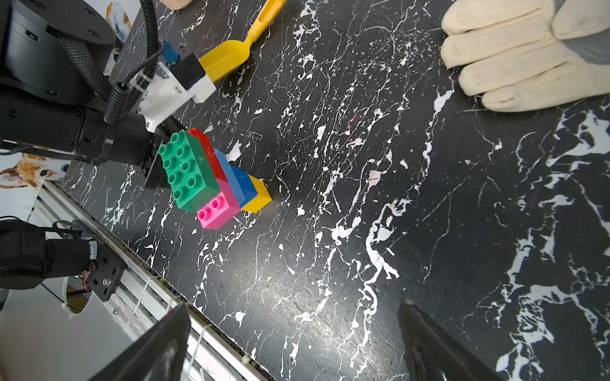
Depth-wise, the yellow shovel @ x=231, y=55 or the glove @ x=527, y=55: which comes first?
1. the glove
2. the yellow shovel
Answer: 1.
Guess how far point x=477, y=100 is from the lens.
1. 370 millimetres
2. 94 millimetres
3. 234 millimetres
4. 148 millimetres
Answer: 3.
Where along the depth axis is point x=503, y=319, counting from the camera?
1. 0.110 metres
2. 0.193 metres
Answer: 2.
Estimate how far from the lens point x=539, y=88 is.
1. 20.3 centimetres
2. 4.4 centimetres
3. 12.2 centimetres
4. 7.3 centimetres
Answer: 1.
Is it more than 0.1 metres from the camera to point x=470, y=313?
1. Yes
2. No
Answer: 1.
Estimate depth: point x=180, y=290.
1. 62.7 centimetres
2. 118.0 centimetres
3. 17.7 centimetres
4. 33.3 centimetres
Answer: 4.
